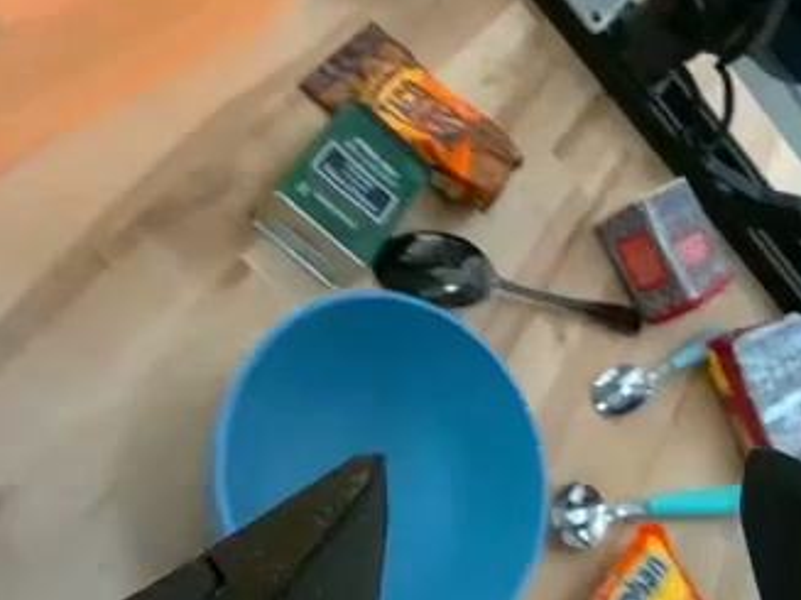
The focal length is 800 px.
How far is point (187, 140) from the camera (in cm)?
37.7
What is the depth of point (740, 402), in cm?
55.7
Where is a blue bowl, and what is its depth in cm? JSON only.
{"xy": [373, 378], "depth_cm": 36.9}
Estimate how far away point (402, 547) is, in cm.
37.0
